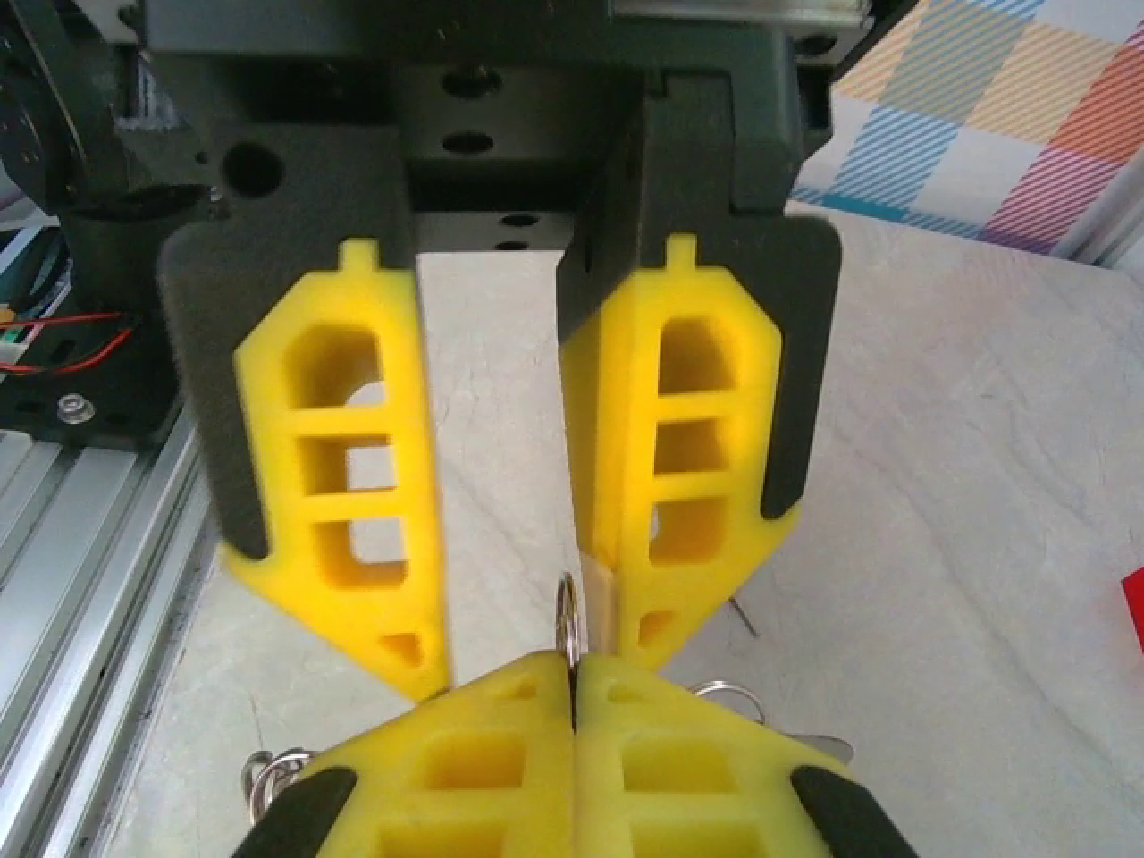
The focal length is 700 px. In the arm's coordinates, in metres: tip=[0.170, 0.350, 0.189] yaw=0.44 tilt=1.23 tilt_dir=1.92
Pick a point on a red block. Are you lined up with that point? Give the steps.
Red block: pixel (1134, 585)
Going straight down, the gripper lands: below the picture
Offset right in the picture ≈ 0.355 m
Offset up in the picture ≈ 0.161 m
Picture right, in the arm's axes = (cos(yaw), sin(yaw)) = (cos(0.44), sin(0.44)) = (0.905, 0.426)
Picture up, in the arm's axes = (-sin(yaw), cos(yaw)) = (-0.426, 0.905)
Move = offset right × picture right + offset up × picture up = 0.355 × (0.905, 0.426) + 0.161 × (-0.426, 0.905) = (0.253, 0.297) m
New position = tip + move = (0.170, 0.350) + (0.253, 0.297) = (0.423, 0.647) m
Distance to move = √(0.253² + 0.297²) = 0.390 m
Lined up (within 0.02 m)? 0.390 ≥ 0.02, so no
